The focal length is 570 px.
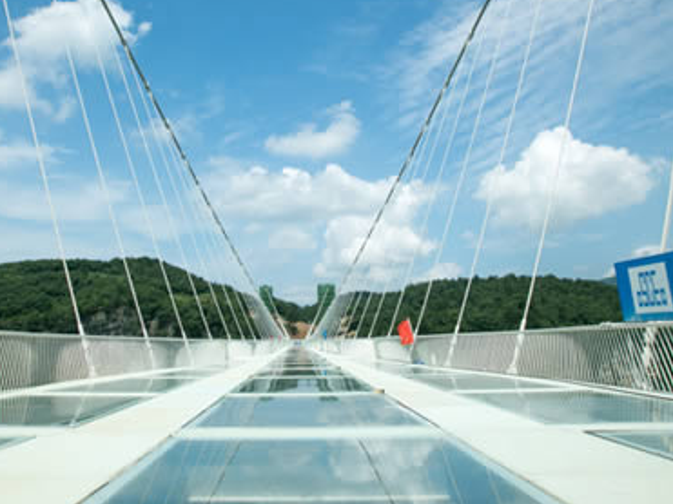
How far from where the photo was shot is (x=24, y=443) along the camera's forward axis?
2968 millimetres

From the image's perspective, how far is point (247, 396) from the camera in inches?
214

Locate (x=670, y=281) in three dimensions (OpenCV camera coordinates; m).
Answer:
(3.17, 0.27, 5.75)

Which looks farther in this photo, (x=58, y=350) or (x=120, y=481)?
(x=58, y=350)

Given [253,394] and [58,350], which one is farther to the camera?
[58,350]

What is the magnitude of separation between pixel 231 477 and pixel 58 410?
2734 millimetres

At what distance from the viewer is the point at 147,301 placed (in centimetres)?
4423

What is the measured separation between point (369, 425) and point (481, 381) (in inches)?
156

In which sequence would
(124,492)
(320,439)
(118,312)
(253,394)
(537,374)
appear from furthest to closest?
(118,312) → (537,374) → (253,394) → (320,439) → (124,492)

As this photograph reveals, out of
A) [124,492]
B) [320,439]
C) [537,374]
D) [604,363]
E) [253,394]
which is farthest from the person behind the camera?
[537,374]

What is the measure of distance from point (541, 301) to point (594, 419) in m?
31.3

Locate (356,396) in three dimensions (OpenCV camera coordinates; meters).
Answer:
(0.16, 1.32, 5.33)

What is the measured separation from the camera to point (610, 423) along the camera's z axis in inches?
145

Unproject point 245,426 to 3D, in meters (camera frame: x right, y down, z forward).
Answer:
(-0.56, 1.06, 3.48)

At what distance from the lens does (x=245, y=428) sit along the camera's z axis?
341 cm

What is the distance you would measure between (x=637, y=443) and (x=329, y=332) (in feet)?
191

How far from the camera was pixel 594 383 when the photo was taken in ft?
21.9

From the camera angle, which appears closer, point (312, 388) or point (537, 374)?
point (312, 388)

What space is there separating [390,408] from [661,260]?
133 inches

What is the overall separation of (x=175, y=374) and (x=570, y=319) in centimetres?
2498

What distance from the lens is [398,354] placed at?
55.3 feet

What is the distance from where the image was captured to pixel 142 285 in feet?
156

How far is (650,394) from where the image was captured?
538cm
